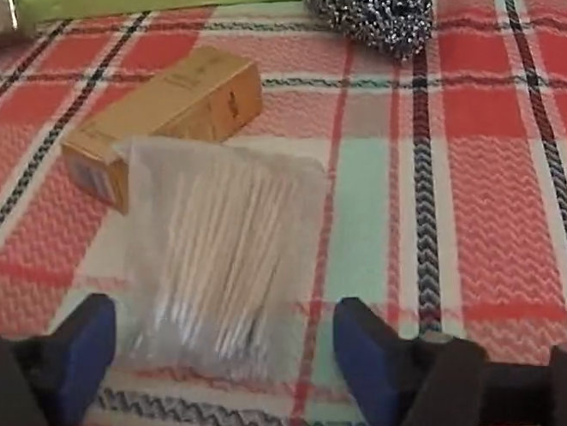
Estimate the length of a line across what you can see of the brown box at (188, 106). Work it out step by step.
Real size ≈ 8.3 cm
Endpoints: (78, 185), (251, 62)
Apparent size = √((251 − 78)² + (185 − 62)²) = 212 px
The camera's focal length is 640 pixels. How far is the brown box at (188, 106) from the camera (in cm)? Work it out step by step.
Distance = focal length × real size ÷ apparent size = 640 × 8.3 ÷ 212 = 25.1 cm
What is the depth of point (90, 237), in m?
0.218
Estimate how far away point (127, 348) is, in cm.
17.6
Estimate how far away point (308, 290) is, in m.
0.186
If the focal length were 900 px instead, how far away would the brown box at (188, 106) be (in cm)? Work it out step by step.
Distance = focal length × real size ÷ apparent size = 900 × 8.3 ÷ 212 = 35.2 cm
